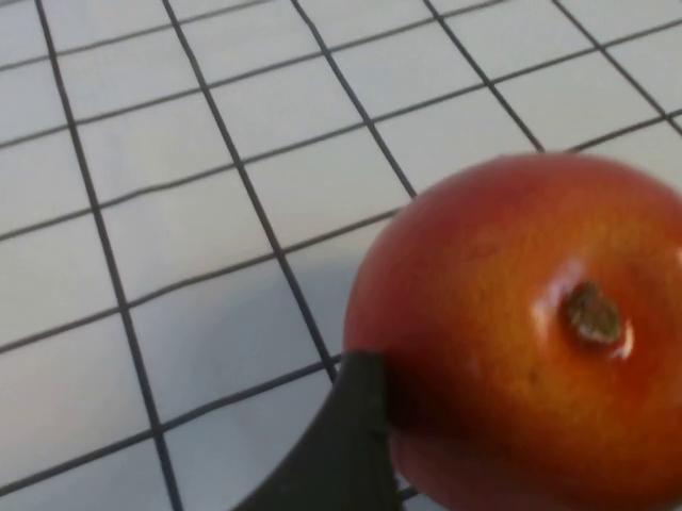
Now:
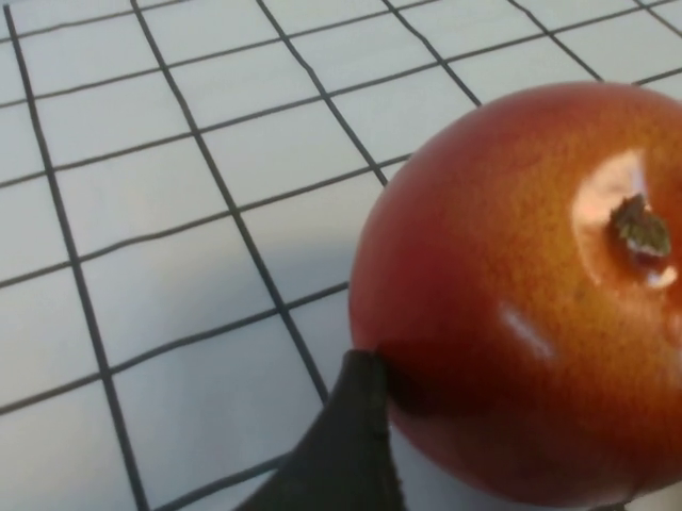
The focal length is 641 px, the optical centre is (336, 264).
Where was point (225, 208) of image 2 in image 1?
[230, 160]
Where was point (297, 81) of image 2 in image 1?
[300, 37]
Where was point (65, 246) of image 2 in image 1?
[87, 194]
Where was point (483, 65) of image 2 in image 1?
[478, 21]
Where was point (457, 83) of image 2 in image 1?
[452, 39]
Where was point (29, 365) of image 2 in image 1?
[58, 300]
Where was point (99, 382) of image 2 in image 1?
[118, 315]
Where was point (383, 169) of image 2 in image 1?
[376, 125]
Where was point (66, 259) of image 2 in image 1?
[88, 206]
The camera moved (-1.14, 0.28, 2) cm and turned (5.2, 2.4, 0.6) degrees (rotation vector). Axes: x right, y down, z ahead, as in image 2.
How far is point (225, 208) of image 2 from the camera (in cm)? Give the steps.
Same point in image 1: (230, 160)
Lens distortion: small
With the camera's turn undone = (230, 160) rotated by (-5.2, -2.4, -0.6) degrees = (203, 220)
Disparity in x = 203 − 225 = -22 px
Pixels from centre = 203 − 336 = -133 px
Depth = (focal length × move right − pixels from centre × move ahead) ÷ disparity = (641 × (-1.14) − (-133) × 2) ÷ (-22) = (-730.74 − (-266)) ÷ (-22) = -464.74 ÷ (-22) = 21.1 cm
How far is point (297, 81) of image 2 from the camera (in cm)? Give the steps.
Same point in image 1: (300, 37)
Lens distortion: small
With the camera's turn undone = (300, 37) rotated by (-5.2, -2.4, -0.6) degrees = (272, 101)
Disparity in x = 272 − 297 = -25 px
Pixels from centre = 272 − 336 = -64 px
Depth = (focal length × move right − pixels from centre × move ahead) ÷ disparity = (641 × (-1.14) − (-64) × 2) ÷ (-25) = (-730.74 − (-128)) ÷ (-25) = -602.74 ÷ (-25) = 24.1 cm
